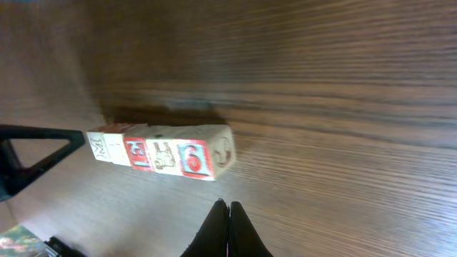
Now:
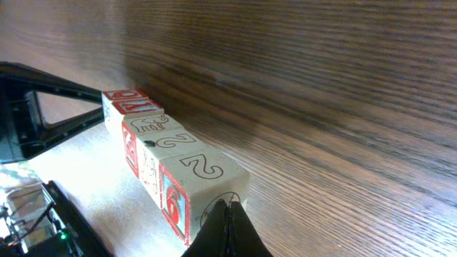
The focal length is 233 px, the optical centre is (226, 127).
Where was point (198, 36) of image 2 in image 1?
[145, 69]
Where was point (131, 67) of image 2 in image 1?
[104, 107]
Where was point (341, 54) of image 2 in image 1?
[233, 58]
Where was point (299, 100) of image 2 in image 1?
[221, 94]
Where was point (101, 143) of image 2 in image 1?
[92, 179]
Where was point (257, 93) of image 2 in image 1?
[195, 98]
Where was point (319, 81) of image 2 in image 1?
[227, 79]
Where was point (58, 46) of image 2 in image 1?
[34, 107]
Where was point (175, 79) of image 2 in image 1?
[137, 105]
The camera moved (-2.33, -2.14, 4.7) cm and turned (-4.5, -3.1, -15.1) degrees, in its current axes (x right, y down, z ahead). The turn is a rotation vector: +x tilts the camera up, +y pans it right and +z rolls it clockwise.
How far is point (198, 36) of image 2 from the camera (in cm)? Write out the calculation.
In image 1: (145, 69)
Lens distortion: small
With the camera's turn undone = (145, 69) rotated by (4.5, 3.1, 15.1) degrees = (177, 33)
Shift in x = 177 - 198 = -21 px
Pixels from centre = 177 - 226 = -49 px
Depth = (focal length · move right - pixels from centre · move ahead) / shift = (233 · (-2.33) - (-49) · 4.7) / (-21) = (-542.89 - (-230.3)) / (-21) = -312.59 / (-21) = 14.9 cm
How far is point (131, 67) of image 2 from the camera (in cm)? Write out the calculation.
In image 1: (104, 107)
Lens distortion: small
With the camera's turn undone = (104, 107) rotated by (4.5, 3.1, 15.1) degrees = (129, 60)
Shift in y = 60 - 67 = -7 px, too small to triangulate
Depth ≈ 20.6 cm
